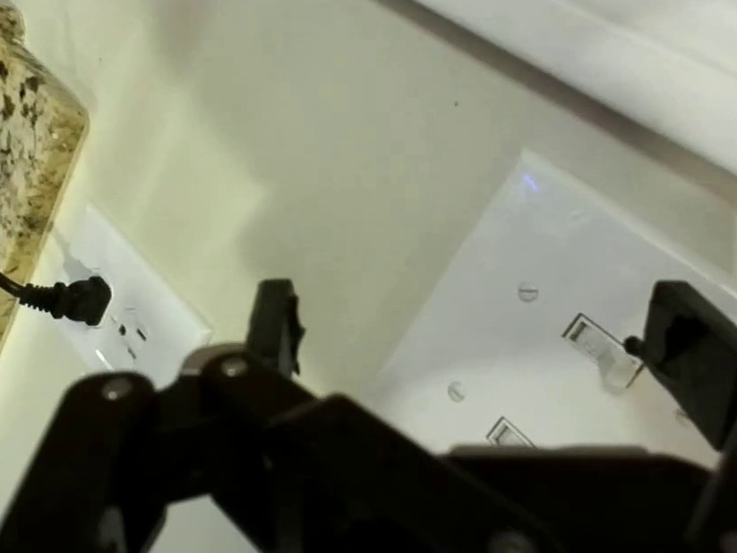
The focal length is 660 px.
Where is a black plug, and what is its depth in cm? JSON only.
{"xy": [74, 300], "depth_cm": 35.3}
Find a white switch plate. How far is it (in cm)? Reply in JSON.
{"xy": [150, 332], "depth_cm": 34.5}
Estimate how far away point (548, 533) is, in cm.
7.2
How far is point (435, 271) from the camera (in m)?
0.248
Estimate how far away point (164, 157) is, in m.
0.345
